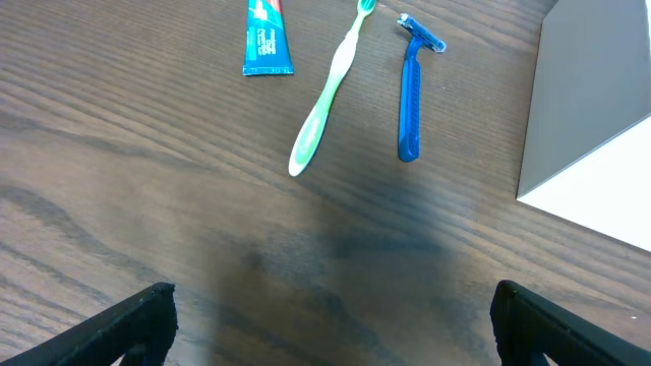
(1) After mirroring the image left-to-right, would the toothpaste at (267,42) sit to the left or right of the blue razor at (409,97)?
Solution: right
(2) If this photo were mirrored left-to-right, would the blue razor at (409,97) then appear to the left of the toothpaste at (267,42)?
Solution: yes
